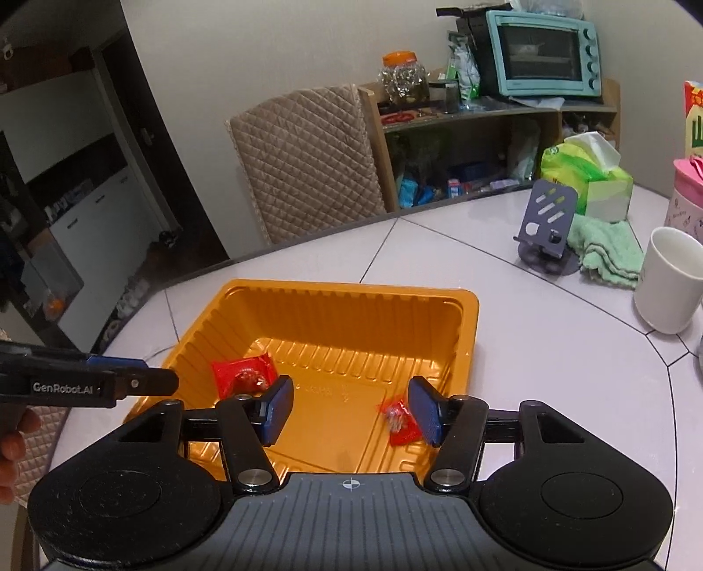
Operator: farther from camera: the spot at 122,207 or the jar at 400,79?
Robot: spot at 122,207
Operator: I want to know how far the teal oven at 545,53 is from the green tissue pack at 585,180. (Unit: centimetres)
Robot: 81.9
Operator: How far is the wooden shelf at 483,145 located from the grey phone stand at 547,220 (centimetres)?
Robot: 105.6
Operator: Say the depth of the green tissue pack at 585,180. (Unit: centimetres)
Robot: 33.5
Operator: Tell me if the teal oven at 545,53 is nearer to the camera than 50 cm. True or false?
Robot: false
Operator: How far away does the wooden shelf at 483,145 sit from the point where this was shot (centimetres)?
Robot: 115.5
Operator: Report the depth value at the grey phone stand at 547,220. (Unit: centimetres)
Robot: 31.4
